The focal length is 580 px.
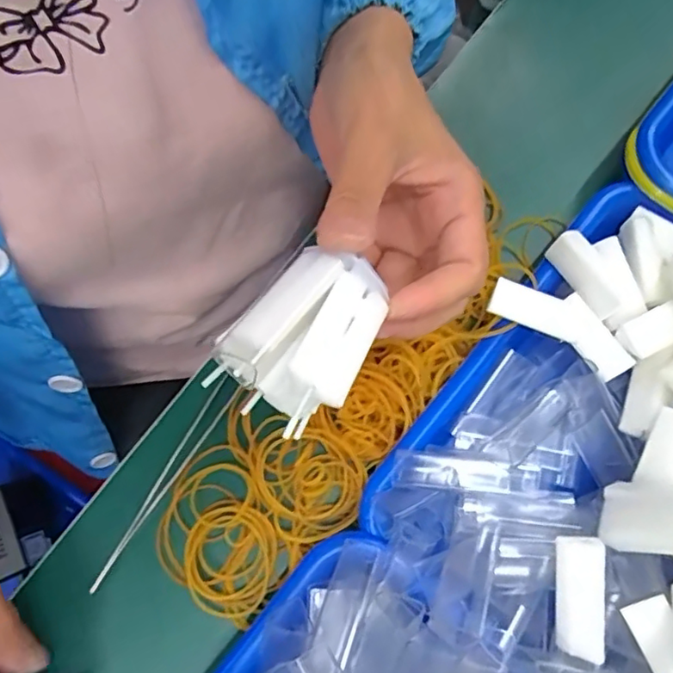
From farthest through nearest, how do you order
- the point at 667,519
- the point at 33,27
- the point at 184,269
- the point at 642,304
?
the point at 184,269
the point at 642,304
the point at 667,519
the point at 33,27

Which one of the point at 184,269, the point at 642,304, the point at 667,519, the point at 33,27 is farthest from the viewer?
the point at 184,269

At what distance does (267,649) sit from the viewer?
0.264m

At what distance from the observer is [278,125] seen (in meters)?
0.290

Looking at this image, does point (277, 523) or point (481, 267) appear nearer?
point (481, 267)

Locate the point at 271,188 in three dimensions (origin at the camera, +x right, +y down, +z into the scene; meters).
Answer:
(-0.040, -0.090, 0.351)

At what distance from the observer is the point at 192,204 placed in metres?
0.311

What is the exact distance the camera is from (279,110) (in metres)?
0.284

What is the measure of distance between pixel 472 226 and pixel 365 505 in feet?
0.471

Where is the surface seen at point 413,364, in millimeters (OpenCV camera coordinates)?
(39, 14, 291)

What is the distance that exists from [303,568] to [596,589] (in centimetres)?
12.8

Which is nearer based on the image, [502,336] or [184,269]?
[502,336]

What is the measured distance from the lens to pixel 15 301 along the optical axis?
277 millimetres

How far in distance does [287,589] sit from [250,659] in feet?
0.110

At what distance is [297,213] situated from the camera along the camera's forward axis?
1.281 feet

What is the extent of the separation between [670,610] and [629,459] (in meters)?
0.073

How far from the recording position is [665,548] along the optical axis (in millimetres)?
231

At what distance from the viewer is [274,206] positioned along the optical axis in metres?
0.368

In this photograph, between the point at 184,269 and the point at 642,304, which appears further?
the point at 184,269

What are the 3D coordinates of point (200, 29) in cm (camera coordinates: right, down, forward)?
(-5.6, -12.6, 23.7)

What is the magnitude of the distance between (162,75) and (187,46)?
16 millimetres

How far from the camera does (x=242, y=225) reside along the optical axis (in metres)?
0.360

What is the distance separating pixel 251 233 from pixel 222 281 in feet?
0.124
